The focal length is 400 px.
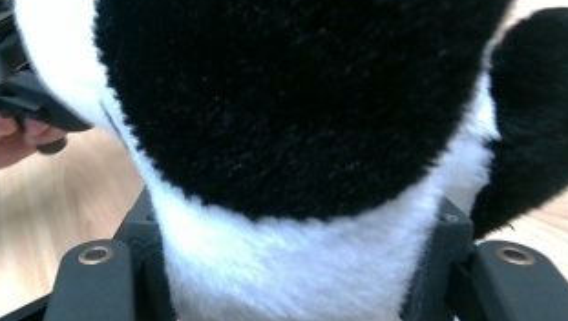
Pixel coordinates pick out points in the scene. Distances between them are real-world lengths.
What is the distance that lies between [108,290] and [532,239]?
0.690 feet

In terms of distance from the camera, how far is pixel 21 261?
0.308m

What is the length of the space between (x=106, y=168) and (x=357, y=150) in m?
0.350

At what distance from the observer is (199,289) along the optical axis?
0.065m

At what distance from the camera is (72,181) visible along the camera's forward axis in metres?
0.355

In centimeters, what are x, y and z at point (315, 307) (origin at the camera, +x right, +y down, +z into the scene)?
(0.5, 2.3, 6.2)

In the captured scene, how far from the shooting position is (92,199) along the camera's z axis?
0.330 metres

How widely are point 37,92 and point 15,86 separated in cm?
1.6

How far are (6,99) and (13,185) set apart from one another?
9.12 inches

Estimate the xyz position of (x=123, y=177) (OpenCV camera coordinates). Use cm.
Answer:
(-14.1, 1.5, 33.6)

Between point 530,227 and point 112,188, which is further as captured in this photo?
point 112,188

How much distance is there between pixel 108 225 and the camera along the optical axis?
0.305 meters

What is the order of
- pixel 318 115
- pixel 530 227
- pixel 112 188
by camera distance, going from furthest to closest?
pixel 112 188, pixel 530 227, pixel 318 115

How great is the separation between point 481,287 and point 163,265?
55 millimetres

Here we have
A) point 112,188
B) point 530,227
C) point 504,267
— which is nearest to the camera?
point 504,267

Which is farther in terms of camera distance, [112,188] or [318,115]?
[112,188]

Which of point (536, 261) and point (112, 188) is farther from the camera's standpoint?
point (112, 188)

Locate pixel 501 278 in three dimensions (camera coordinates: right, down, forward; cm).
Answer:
(3.4, 1.9, 6.5)

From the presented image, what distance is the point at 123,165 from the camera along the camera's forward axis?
0.347m

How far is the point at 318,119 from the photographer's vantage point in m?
0.045

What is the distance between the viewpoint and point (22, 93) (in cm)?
19.8

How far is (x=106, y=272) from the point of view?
0.204 feet
